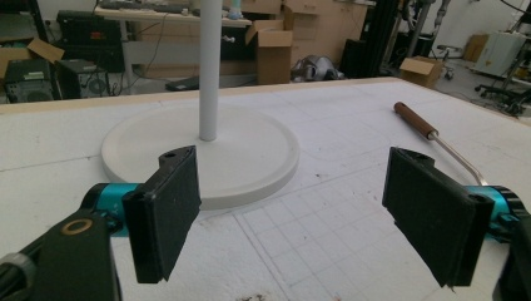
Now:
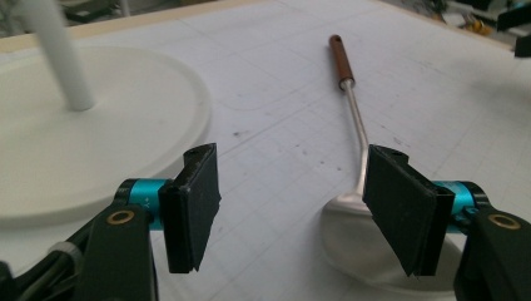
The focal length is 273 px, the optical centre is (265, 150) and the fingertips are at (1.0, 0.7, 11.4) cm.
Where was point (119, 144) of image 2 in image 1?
[232, 166]
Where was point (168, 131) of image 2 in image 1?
[267, 163]
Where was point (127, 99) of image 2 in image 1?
[237, 138]
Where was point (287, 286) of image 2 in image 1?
[360, 289]
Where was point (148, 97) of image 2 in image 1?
[252, 139]
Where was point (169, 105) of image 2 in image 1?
[268, 147]
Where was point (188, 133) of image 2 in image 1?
[282, 168]
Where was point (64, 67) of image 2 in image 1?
[209, 108]
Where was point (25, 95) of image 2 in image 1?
[172, 126]
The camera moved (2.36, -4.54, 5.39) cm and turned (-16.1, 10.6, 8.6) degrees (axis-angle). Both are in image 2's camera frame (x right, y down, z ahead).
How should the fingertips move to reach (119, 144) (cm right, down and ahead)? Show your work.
Match in image 1: (232, 166)
Lens distortion: small
Without the rotation = (232, 166) rotated by (16.1, -10.6, -8.6) degrees = (175, 97)
Shift in x = 175 - 119 = 56 px
Pixels from centre = 175 - 265 = -90 px
Depth = (focal length · move right - pixels from centre · move ahead) / shift = (273 · 2.36 - (-90) · 5.39) / 56 = (644.28 - (-485.1)) / 56 = 1129.38 / 56 = 20.2 cm
Right of the camera = (x - centre x) · depth / focal length = (119 - 265) · 20.2 / 273 = -10.8 cm
Down from the camera = (y - centre y) · depth / focal length = (144 - 150) · 20.2 / 273 = -0.4 cm
Offset = (right, down, depth) - fingertips = (-10.8, -0.4, 20.2) - (1.0, 0.7, 11.4) = (-11.8, -1.1, 8.8) cm
If I closed now, would that point be between the fingertips? no
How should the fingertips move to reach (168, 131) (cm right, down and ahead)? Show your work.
Match in image 1: (267, 163)
Lens distortion: small
Without the rotation = (267, 163) rotated by (16.1, -10.6, -8.6) degrees = (211, 88)
Shift in x = 211 - 168 = 43 px
Pixels from centre = 211 - 265 = -54 px
Depth = (focal length · move right - pixels from centre · move ahead) / shift = (273 · 2.36 - (-54) · 5.39) / 43 = (644.28 - (-291.06)) / 43 = 935.34 / 43 = 21.8 cm
Right of the camera = (x - centre x) · depth / focal length = (168 - 265) · 21.8 / 273 = -7.7 cm
Down from the camera = (y - centre y) · depth / focal length = (131 - 150) · 21.8 / 273 = -1.5 cm
Offset = (right, down, depth) - fingertips = (-7.7, -1.5, 21.8) - (1.0, 0.7, 11.4) = (-8.7, -2.2, 10.4) cm
If I closed now, would that point be between the fingertips? no
